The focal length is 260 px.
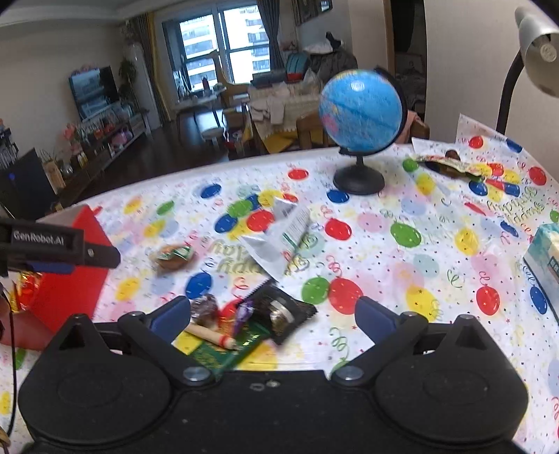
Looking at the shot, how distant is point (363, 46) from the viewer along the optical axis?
1496mm

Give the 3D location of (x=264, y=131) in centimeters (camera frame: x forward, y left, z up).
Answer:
(186.5, 8.0, 80.4)

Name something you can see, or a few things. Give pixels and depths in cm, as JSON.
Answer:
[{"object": "glossy black sachet", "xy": [283, 310], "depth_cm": 24.7}, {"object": "crinkly dark foil sweet", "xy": [204, 309], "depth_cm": 26.2}, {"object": "flat green packet", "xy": [226, 353], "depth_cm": 23.6}, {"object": "slim tan stick", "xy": [209, 334], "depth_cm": 24.6}]

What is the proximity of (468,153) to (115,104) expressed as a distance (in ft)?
14.707

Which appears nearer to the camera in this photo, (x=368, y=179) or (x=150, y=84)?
(x=368, y=179)

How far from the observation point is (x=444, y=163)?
42.5 centimetres

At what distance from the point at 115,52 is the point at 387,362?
5063mm

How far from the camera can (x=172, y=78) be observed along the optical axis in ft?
12.717

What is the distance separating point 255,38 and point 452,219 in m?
4.848

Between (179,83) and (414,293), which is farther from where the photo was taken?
(179,83)

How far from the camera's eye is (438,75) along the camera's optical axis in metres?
0.745

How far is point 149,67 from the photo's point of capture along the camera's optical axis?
3486mm

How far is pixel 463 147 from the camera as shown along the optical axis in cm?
47.9

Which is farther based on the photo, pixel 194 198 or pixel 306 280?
pixel 194 198

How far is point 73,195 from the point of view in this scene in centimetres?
207.6

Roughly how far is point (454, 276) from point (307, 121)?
0.682 meters

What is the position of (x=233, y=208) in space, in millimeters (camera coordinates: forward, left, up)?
(443, 71, 50)

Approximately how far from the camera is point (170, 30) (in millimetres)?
3291
